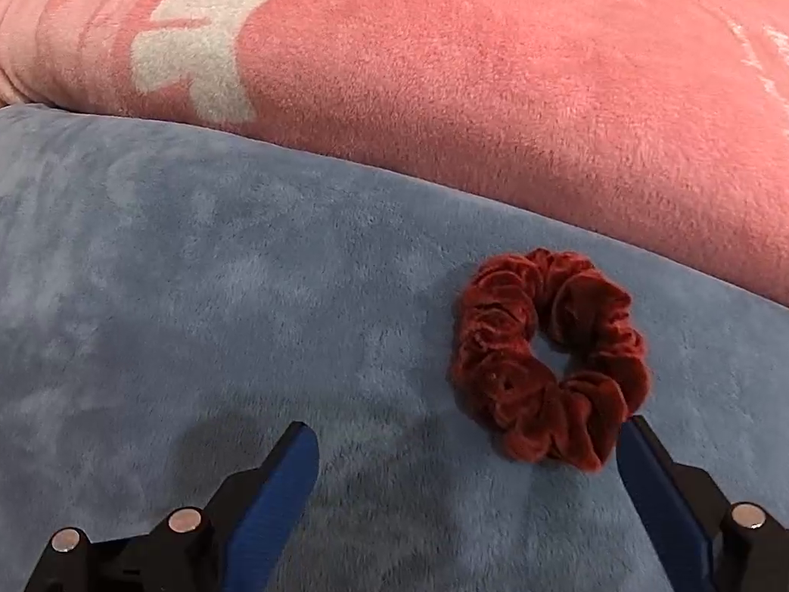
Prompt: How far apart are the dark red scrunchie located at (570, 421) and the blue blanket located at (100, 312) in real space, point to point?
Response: Estimated: 18.6 cm.

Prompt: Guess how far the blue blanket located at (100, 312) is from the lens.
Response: 14.9 cm.

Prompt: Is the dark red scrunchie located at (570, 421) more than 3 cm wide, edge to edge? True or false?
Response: true

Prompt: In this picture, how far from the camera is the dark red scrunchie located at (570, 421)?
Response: Somewhere near 13.8 cm.

